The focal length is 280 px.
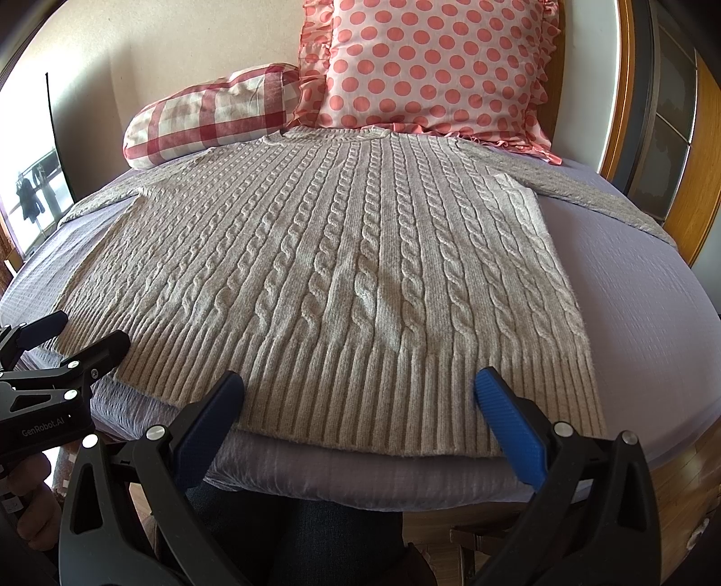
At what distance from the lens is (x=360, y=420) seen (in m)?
0.10

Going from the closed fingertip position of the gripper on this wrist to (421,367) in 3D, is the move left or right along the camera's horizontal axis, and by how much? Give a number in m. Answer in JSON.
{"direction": "right", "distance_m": 0.026}

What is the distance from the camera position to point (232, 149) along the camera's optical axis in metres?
0.40

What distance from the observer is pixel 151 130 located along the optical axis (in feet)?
1.22

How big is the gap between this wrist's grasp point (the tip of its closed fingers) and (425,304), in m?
0.05

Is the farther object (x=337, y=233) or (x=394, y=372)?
(x=337, y=233)

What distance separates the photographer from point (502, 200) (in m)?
0.23

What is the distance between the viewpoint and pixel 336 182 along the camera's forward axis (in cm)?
26.3

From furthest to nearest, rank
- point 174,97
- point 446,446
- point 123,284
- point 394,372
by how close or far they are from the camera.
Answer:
1. point 174,97
2. point 123,284
3. point 394,372
4. point 446,446

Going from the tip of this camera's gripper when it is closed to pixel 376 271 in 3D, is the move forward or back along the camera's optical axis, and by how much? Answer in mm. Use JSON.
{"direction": "forward", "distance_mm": 36}

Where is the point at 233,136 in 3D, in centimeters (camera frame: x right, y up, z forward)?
(-24.2, 30.0, 42.7)

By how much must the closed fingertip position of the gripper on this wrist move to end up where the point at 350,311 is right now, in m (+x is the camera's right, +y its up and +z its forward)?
(-0.006, 0.027, 0.015)

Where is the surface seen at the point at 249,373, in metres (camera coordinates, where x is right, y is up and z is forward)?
(-0.051, -0.037, 0.118)

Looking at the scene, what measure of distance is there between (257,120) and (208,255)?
0.38 metres

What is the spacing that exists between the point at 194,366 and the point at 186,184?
0.30 m

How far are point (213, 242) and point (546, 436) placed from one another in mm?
230

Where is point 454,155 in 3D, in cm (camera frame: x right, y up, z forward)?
(13.0, 18.9, 33.0)

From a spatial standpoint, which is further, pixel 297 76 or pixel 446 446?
pixel 297 76

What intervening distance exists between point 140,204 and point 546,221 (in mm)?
487

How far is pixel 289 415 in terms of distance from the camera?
0.345 ft

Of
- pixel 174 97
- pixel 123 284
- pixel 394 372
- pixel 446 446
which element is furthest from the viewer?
pixel 174 97

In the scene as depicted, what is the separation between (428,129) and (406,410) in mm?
515

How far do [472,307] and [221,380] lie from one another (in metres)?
0.13

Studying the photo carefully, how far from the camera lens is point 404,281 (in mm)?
159

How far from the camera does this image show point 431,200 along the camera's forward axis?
9.15 inches

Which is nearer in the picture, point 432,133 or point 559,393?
point 559,393

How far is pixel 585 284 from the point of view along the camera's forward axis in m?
0.17
